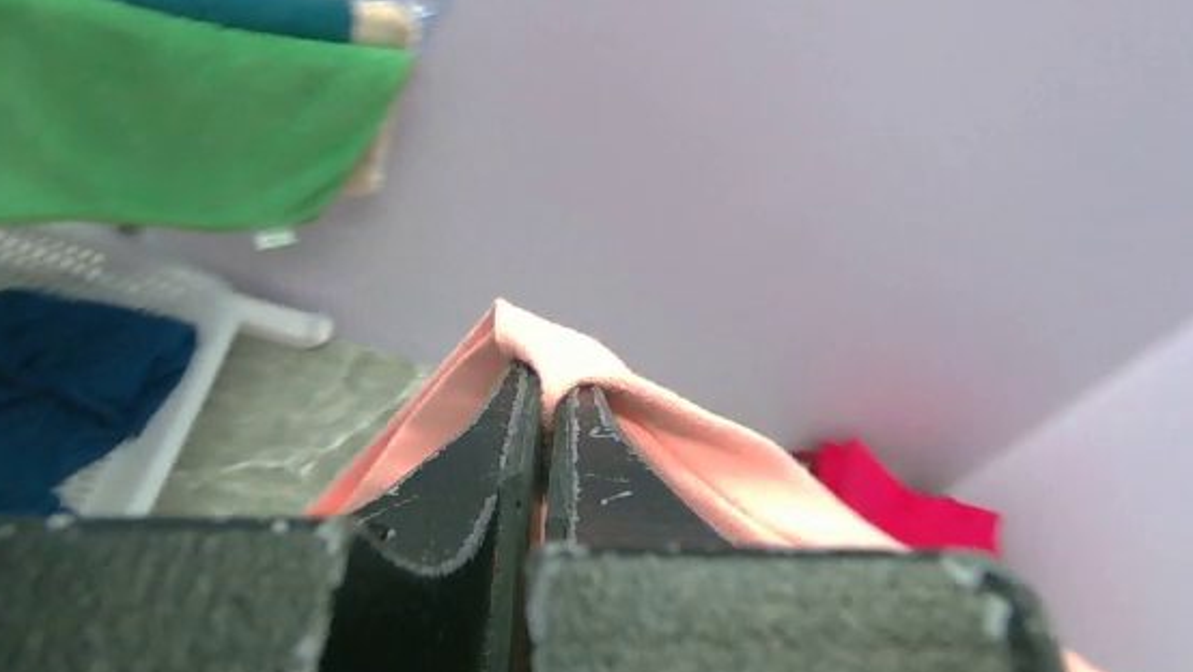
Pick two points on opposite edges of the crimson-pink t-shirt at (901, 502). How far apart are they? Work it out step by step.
Actual size ~ 23.8 cm
Opposite edges: (804, 451), (996, 553)
Size in the image = sqrt((996 - 804)**2 + (553 - 451)**2) = 217 px
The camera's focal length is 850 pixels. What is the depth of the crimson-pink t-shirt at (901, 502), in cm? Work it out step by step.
Distance = focal length * actual size / size in the image = 850 * 23.8 / 217 = 93.2 cm
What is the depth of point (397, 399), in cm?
82.2
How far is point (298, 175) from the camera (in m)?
0.610
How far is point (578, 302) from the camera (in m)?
0.836
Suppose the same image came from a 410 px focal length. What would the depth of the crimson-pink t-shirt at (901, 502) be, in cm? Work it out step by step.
Distance = focal length * actual size / size in the image = 410 * 23.8 / 217 = 45.0 cm
